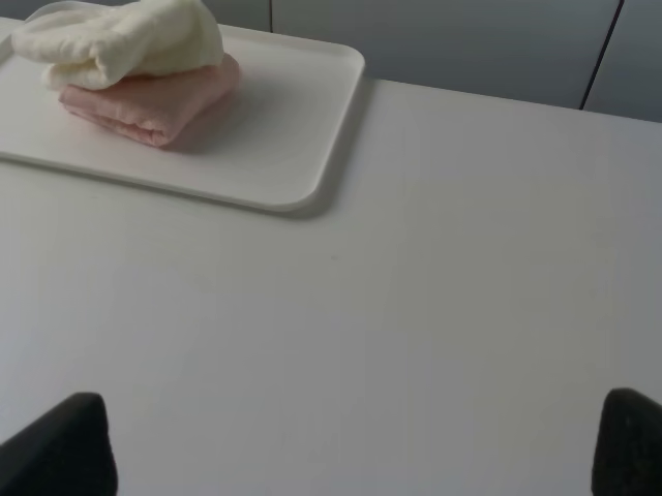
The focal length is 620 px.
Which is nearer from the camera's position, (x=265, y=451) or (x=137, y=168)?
(x=265, y=451)

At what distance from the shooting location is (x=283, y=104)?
0.61m

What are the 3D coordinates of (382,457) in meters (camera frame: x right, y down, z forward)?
(0.033, 0.124, 0.380)

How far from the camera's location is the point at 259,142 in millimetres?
572

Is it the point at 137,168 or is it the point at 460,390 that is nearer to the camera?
the point at 460,390

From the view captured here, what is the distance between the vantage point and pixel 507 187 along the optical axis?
0.55m

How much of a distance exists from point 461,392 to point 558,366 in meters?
0.07

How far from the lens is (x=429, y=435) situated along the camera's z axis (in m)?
0.39

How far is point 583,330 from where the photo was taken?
1.478 feet

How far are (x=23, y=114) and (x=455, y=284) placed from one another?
42.2 cm

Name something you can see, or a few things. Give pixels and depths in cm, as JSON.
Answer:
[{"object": "tray", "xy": [278, 135], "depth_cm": 57.9}]

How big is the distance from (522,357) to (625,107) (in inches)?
14.09

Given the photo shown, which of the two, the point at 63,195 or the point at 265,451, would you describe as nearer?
the point at 265,451

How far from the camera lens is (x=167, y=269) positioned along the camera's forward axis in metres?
0.47

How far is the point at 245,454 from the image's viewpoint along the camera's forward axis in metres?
0.38

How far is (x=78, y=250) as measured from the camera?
47.9 cm

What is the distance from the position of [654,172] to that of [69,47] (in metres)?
0.51

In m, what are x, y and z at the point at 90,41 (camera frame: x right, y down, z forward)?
(-0.179, -0.159, 0.475)
